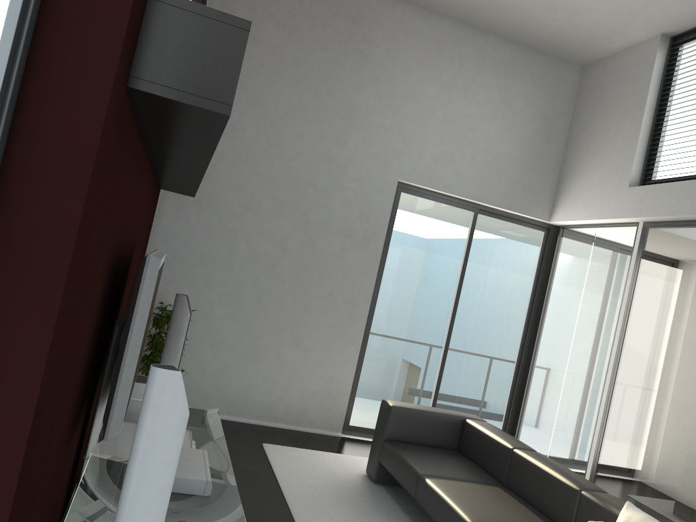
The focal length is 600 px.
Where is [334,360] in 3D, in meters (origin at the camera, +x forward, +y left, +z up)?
(6.11, 0.14, -1.01)

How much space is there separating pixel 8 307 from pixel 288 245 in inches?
177

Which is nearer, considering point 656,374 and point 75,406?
point 75,406

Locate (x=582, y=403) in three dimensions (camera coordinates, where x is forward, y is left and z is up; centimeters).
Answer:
(583, -227, -138)

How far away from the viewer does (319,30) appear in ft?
19.5

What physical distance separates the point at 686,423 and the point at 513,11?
4.03m

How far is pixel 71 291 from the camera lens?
163 cm

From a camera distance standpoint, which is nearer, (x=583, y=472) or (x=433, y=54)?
(x=583, y=472)

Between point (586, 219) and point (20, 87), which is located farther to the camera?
point (586, 219)

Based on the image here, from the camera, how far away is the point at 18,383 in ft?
4.83

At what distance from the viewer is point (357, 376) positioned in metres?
6.29

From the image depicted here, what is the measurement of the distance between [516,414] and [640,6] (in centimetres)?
429

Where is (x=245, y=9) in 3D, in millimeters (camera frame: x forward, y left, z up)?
(5751, 976, 2403)

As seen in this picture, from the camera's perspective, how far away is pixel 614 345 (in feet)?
18.3

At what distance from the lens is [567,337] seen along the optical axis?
6257mm

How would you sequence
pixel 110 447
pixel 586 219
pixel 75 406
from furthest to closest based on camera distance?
pixel 586 219, pixel 110 447, pixel 75 406

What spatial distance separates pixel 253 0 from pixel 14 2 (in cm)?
485

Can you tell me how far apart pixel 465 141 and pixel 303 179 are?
5.97 feet

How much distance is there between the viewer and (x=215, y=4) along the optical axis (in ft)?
18.6

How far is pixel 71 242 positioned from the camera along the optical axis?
1.49 metres

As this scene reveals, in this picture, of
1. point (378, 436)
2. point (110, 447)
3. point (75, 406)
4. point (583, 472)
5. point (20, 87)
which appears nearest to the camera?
point (20, 87)

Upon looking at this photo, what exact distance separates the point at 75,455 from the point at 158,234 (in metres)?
2.89

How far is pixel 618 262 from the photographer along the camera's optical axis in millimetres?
5790
